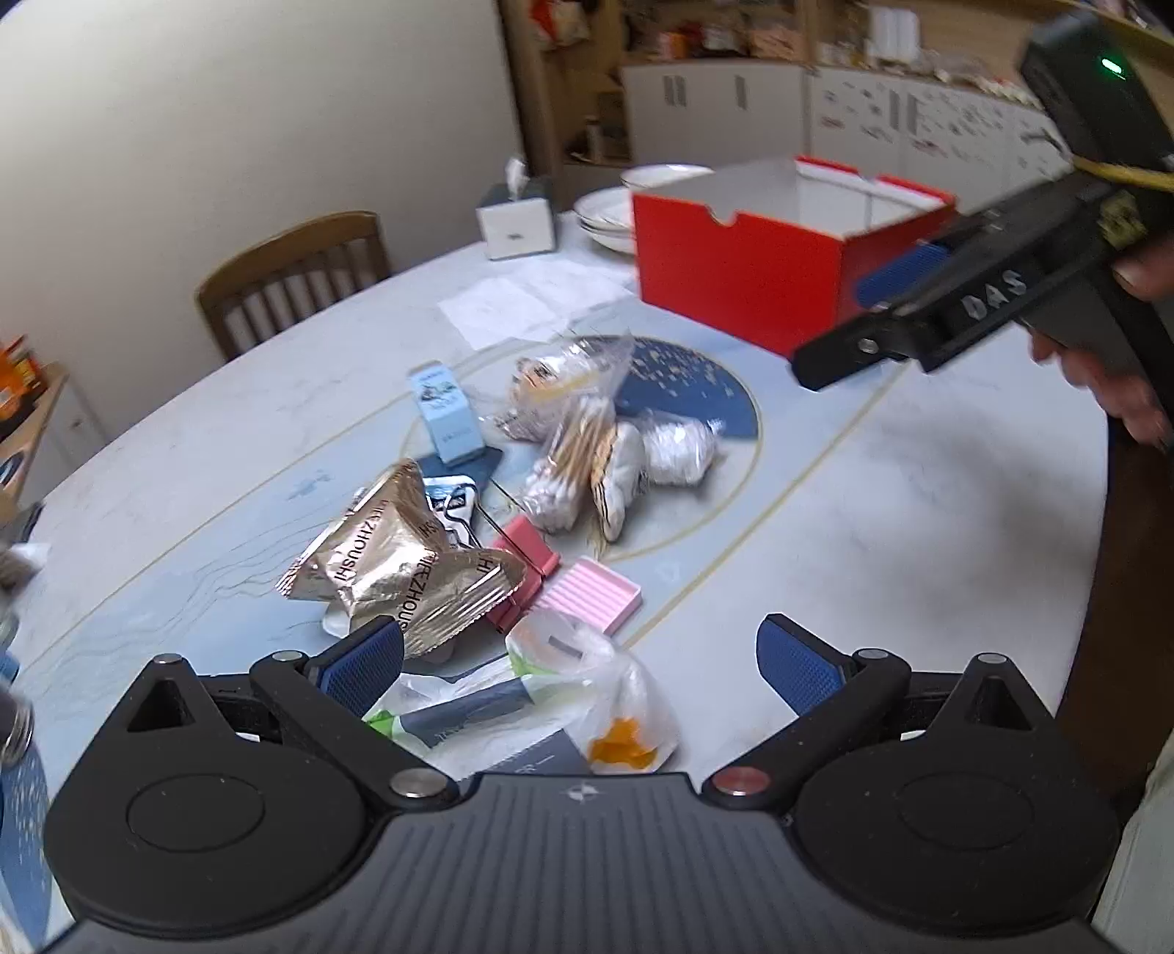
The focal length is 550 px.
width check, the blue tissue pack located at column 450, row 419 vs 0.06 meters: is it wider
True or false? false
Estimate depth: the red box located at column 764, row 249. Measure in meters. around 0.354 meters
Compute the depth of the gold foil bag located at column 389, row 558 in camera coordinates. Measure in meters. around 0.221 meters
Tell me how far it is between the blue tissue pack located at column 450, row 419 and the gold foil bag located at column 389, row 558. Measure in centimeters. around 14.4 centimeters
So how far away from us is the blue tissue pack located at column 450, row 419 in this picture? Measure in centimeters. around 34.4 centimeters
